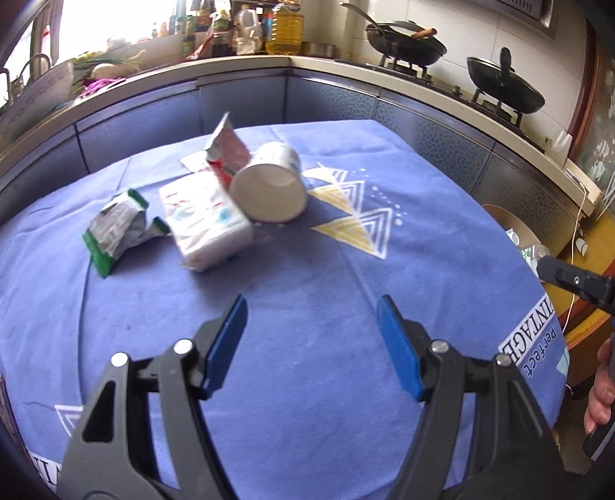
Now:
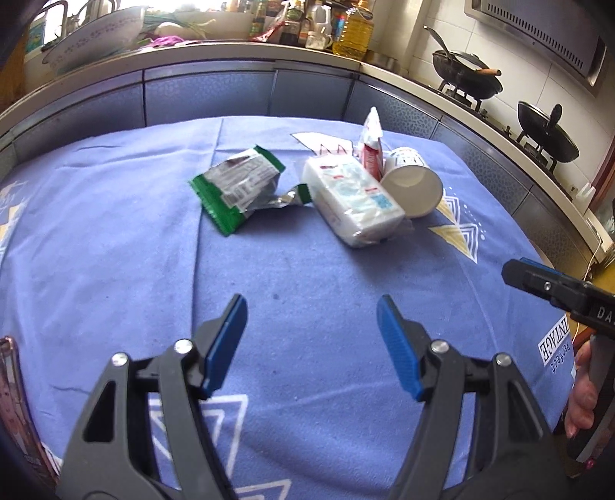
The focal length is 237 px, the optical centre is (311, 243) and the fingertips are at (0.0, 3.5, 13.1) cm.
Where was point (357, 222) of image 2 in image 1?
[184, 248]
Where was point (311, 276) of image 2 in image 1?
[157, 306]
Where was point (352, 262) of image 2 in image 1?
[196, 287]
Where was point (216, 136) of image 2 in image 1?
[119, 180]
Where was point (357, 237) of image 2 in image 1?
[191, 262]
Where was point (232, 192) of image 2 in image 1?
[104, 239]
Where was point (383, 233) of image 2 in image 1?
[224, 252]
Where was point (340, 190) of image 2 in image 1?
[177, 216]
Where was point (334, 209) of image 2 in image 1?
[174, 237]
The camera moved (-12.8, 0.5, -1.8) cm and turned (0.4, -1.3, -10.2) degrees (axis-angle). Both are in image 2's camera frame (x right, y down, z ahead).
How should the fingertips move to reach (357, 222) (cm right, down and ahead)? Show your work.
Same point in image 1: (184, 248)
Lens distortion: too large to triangulate
Estimated depth ≈ 18.0 cm
Right of the camera = (x - centre x) × depth / focal length = (357 - 311) × 18.0 / 237 = 3.5 cm
Down from the camera = (y - centre y) × depth / focal length = (222 - 243) × 18.0 / 237 = -1.6 cm
Offset = (right, down, depth) - fingertips = (3.5, -1.6, 18.0) - (0.0, 3.5, 13.1) = (3.5, -5.1, 4.9) cm
Between the fingers? no
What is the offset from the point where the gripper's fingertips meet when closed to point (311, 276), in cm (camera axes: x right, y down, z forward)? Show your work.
Same point in image 1: (157, 306)
Lens distortion: too large to triangulate
Estimated depth ≈ 17.6 cm
Right of the camera = (x - centre x) × depth / focal length = (311 - 311) × 17.6 / 237 = 0.0 cm
Down from the camera = (y - centre y) × depth / focal length = (276 - 243) × 17.6 / 237 = 2.5 cm
Offset = (right, down, depth) - fingertips = (0.0, 2.5, 17.6) - (0.0, 3.5, 13.1) = (0.0, -1.0, 4.5) cm
Between the fingers? no
